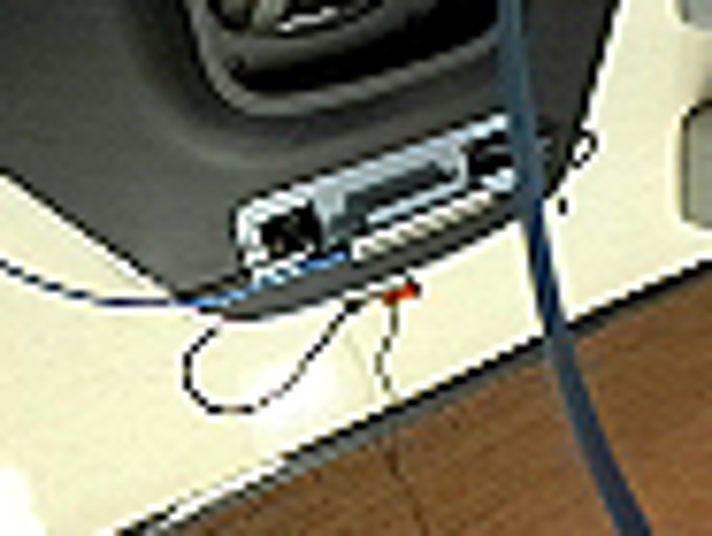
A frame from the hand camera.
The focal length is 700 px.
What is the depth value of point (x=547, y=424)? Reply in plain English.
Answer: In camera coordinates, point (x=547, y=424) has a depth of 112.7 centimetres.
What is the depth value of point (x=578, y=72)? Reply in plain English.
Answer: In camera coordinates, point (x=578, y=72) has a depth of 52.2 centimetres.
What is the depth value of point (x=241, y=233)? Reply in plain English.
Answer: In camera coordinates, point (x=241, y=233) has a depth of 42.6 centimetres.
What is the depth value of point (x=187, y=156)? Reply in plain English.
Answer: In camera coordinates, point (x=187, y=156) has a depth of 40.3 centimetres.
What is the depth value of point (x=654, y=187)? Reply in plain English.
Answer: In camera coordinates, point (x=654, y=187) has a depth of 110.5 centimetres.
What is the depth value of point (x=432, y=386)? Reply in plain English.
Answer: In camera coordinates, point (x=432, y=386) has a depth of 102.3 centimetres.
